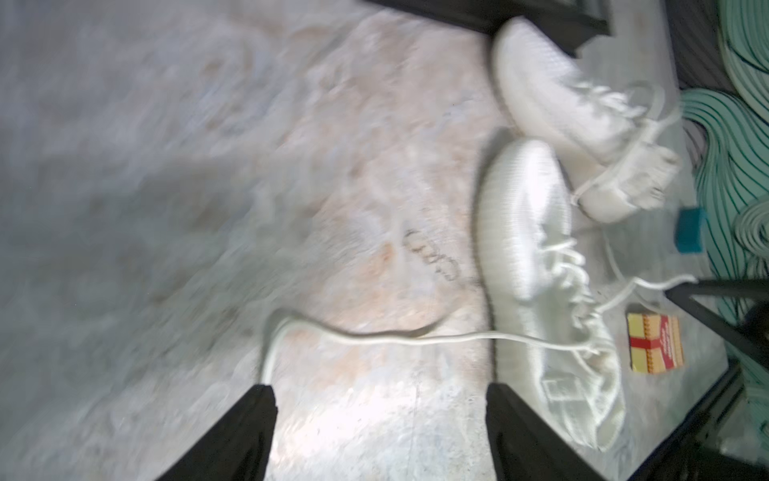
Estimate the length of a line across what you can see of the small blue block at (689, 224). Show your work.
Real span ~ 7.4 cm
Edge pixels: (688, 253), (690, 208)
Span in the image = sqrt((690 - 688)**2 + (253 - 208)**2) = 45 px
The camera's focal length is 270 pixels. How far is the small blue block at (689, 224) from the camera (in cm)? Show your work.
Depth = focal length * real span / span in the image = 270 * 7.4 / 45 = 44.4 cm
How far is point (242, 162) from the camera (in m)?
0.162
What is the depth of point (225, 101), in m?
0.162
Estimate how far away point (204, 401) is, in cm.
14.2
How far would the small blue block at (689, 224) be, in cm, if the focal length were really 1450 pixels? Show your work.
Depth = focal length * real span / span in the image = 1450 * 7.4 / 45 = 238.4 cm
